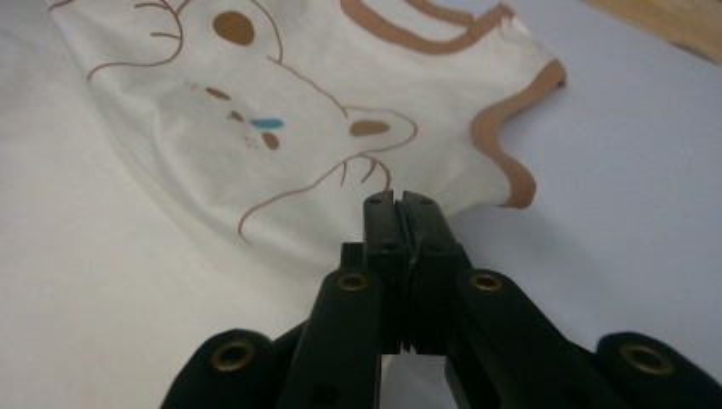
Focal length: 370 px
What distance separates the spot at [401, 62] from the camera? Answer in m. ~0.219 metres
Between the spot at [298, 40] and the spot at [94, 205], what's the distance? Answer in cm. ~14.6 centimetres
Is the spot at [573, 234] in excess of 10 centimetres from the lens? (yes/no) yes
